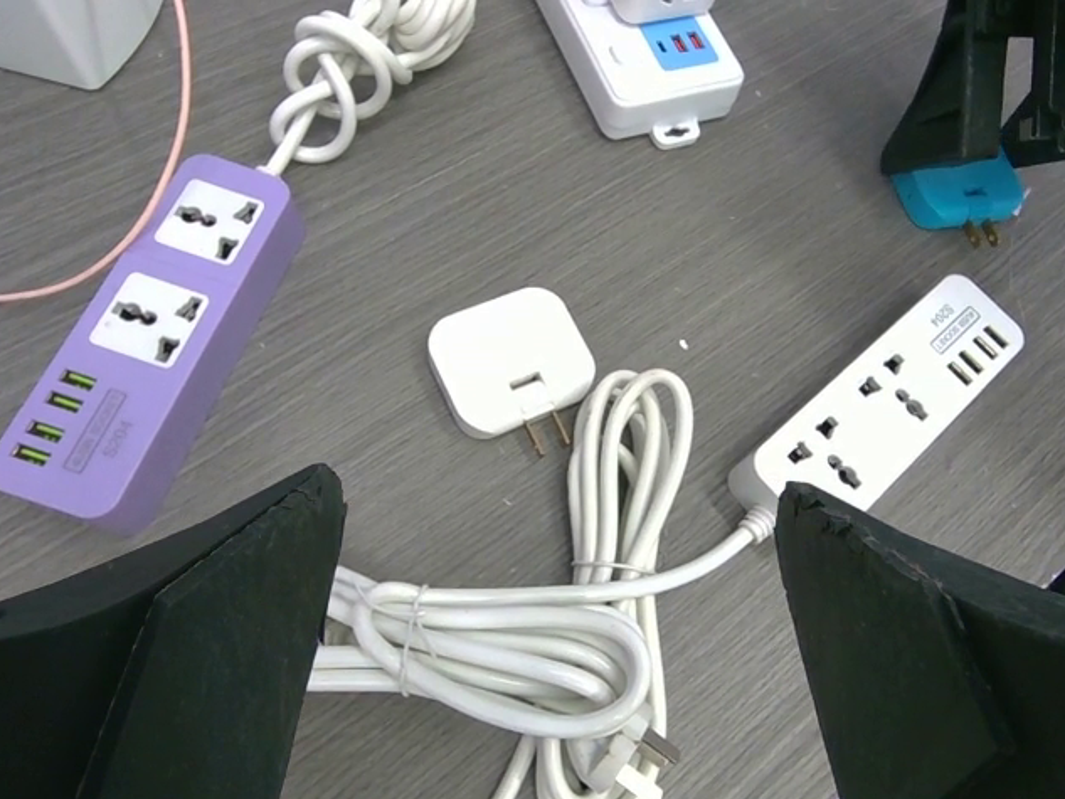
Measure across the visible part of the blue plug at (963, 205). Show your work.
True size ≈ 6.4 cm
Opposite edges: (910, 217), (1024, 193)
Size in the image = √((1024 − 910)² + (217 − 193)²) = 116 px
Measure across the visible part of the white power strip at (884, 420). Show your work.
True size ≈ 4.8 cm
Opposite edges: (842, 373), (917, 457)
Size in the image = √((917 − 842)² + (457 − 373)²) = 113 px
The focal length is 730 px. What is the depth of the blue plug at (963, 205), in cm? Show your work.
Distance = focal length × true size / size in the image = 730 × 6.4 / 116 = 40.3 cm
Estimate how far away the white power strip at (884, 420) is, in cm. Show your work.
Distance = focal length × true size / size in the image = 730 × 4.8 / 113 = 31.0 cm
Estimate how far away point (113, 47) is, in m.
0.349
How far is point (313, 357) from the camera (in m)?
0.320
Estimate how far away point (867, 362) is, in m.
0.327
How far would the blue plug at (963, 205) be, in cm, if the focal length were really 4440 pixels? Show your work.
Distance = focal length × true size / size in the image = 4440 × 6.4 / 116 = 245.0 cm
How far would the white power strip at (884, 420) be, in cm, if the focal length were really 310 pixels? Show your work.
Distance = focal length × true size / size in the image = 310 × 4.8 / 113 = 13.2 cm
